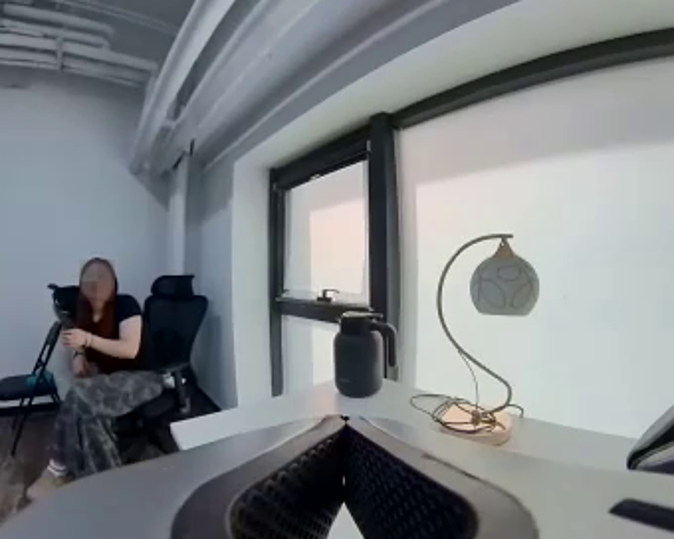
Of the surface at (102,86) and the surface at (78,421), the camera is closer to the surface at (78,421).
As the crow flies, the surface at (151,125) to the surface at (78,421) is 157 cm.
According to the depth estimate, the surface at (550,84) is 78 cm from the camera.
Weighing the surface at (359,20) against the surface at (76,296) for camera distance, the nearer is the surface at (359,20).
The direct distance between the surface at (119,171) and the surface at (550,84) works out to 281 cm.
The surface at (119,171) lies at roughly 208 cm from the camera.
